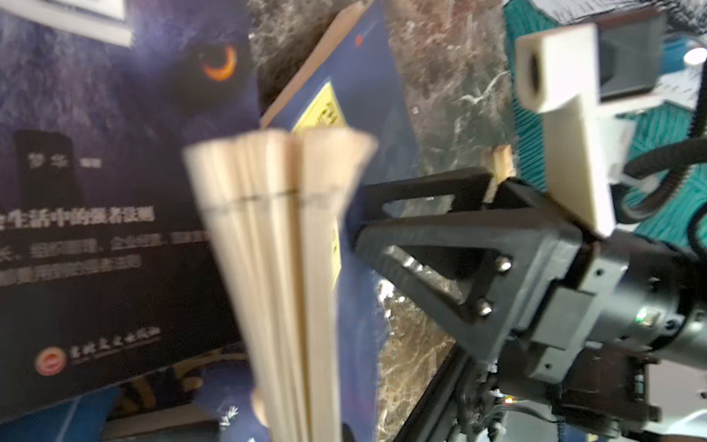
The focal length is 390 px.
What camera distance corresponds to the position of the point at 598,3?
588mm

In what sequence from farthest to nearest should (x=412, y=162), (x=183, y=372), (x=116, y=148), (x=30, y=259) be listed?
(x=412, y=162) > (x=183, y=372) > (x=116, y=148) > (x=30, y=259)

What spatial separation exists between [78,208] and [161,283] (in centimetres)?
3.2

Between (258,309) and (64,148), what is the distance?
82 millimetres

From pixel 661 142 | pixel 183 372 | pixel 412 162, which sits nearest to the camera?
pixel 183 372

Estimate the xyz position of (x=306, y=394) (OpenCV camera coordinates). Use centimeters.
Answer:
(-0.9, 2.9, 6.9)

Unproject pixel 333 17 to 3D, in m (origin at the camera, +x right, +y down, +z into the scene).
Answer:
(-0.015, -0.130, 0.267)

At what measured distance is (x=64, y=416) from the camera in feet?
0.334

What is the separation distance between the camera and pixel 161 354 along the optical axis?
115 mm

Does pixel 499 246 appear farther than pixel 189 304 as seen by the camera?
Yes

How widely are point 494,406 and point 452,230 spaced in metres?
0.375

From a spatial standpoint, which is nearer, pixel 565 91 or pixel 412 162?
pixel 565 91

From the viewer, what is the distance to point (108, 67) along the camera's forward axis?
0.384 feet

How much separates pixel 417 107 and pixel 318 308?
32.6cm

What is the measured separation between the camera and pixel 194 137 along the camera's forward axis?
0.137m

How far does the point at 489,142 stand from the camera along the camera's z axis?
0.530m

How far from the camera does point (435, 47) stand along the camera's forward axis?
1.310ft

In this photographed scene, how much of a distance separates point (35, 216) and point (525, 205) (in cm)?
19.4

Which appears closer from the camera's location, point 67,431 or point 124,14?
point 67,431

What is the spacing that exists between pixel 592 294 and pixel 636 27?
100mm

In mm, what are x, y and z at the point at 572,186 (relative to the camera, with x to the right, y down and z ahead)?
(97, -14, 189)

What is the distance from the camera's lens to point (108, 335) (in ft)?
0.344

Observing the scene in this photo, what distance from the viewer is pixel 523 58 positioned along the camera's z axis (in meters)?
0.190
